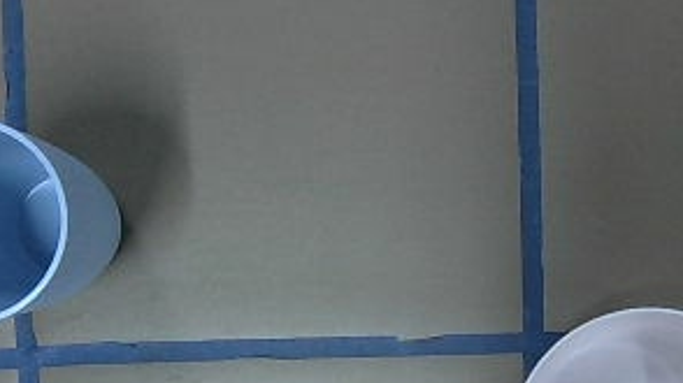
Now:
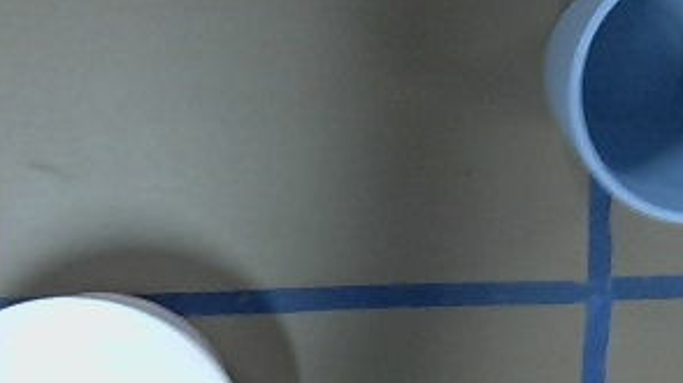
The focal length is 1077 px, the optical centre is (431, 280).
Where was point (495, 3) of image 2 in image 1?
out of view
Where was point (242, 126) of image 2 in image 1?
out of view
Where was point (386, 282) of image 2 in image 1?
out of view
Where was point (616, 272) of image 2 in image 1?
out of view
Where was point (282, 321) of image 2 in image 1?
out of view
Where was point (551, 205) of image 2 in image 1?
out of view
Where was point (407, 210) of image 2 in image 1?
out of view
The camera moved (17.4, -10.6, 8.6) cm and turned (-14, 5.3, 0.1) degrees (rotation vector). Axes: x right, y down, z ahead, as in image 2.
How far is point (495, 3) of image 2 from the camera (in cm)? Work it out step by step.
Same point in image 1: out of view, so can't triangulate
Estimated depth: about 39.4 cm
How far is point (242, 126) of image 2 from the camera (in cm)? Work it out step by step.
Same point in image 1: out of view, so can't triangulate
Estimated depth: about 40.1 cm
